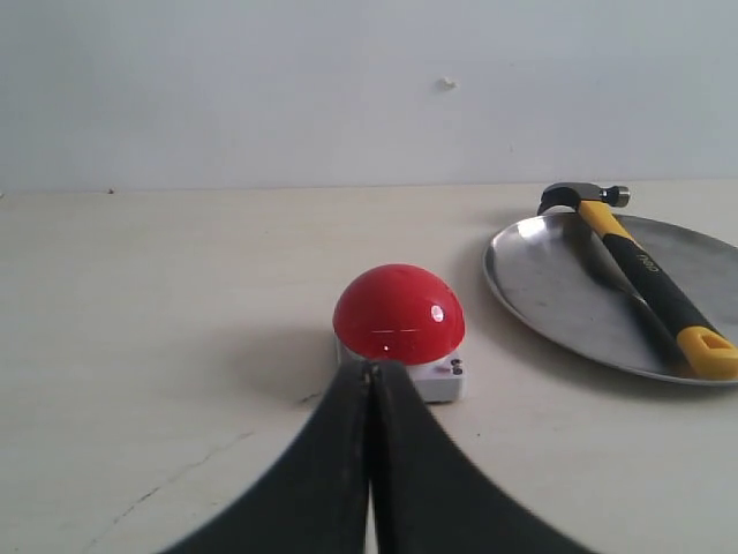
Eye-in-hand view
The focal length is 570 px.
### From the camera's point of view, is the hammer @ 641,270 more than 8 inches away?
yes

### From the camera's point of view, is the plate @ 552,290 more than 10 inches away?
yes

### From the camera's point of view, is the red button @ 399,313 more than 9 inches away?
yes

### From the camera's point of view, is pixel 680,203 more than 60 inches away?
no

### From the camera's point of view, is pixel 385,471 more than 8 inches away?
no

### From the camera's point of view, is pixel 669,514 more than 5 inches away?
yes

